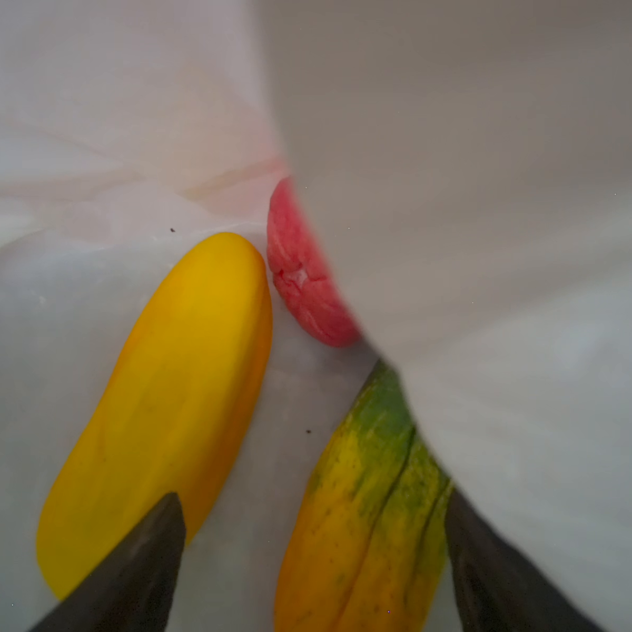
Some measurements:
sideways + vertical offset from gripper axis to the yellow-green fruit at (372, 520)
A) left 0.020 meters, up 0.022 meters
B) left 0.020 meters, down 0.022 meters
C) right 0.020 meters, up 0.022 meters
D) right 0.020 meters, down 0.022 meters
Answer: D
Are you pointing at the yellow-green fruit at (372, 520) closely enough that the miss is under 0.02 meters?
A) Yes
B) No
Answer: B
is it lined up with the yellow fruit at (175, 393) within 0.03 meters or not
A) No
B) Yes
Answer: A
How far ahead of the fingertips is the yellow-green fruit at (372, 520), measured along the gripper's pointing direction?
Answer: 0.014 meters
